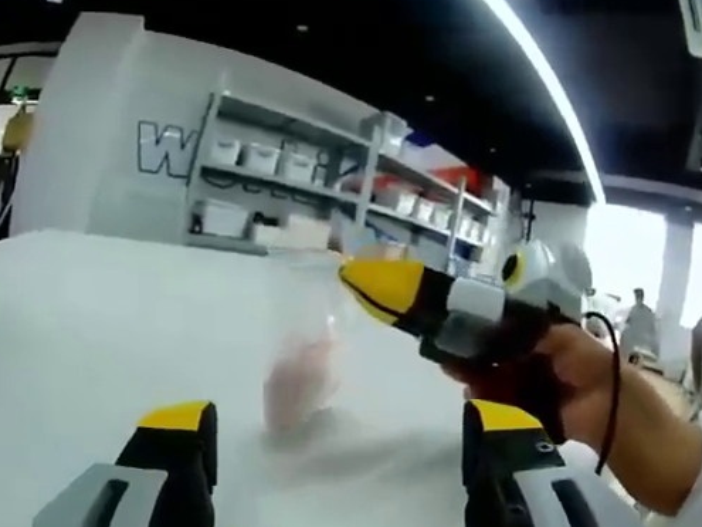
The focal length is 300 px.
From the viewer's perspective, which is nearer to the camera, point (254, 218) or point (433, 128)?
point (254, 218)

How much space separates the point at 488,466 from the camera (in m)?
0.063

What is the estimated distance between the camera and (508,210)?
15.447 ft

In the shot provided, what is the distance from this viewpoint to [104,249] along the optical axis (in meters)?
0.616

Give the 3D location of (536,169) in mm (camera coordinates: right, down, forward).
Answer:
(3268, -1663, 4355)

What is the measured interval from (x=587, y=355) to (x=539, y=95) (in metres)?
3.665

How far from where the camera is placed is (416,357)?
39.1 centimetres

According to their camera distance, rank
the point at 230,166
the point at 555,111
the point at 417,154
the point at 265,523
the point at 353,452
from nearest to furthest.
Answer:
the point at 265,523 → the point at 353,452 → the point at 230,166 → the point at 555,111 → the point at 417,154

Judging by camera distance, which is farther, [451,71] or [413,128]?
[413,128]

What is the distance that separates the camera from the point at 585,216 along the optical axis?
3668 mm

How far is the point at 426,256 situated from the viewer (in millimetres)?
3641

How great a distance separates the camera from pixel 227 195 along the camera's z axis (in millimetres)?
2720

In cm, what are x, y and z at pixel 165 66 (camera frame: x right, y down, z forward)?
(-172.0, -189.1, 196.1)

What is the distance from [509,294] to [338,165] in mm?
3304

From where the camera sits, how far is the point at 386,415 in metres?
0.231

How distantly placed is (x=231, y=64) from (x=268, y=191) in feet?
4.739

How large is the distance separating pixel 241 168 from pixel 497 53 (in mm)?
2650
